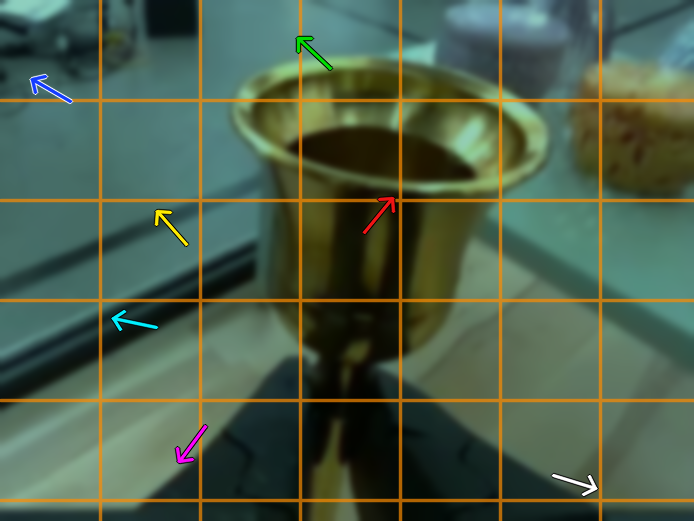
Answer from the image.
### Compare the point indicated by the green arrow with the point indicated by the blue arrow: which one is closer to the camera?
The point indicated by the blue arrow

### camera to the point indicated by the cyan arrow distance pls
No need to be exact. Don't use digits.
Fourteen inches

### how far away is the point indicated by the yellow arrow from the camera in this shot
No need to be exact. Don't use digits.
Eighty-one inches

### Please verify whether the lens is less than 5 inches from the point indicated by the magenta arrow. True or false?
False

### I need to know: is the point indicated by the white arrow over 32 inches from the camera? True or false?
False

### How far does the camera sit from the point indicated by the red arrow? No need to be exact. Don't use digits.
Three inches

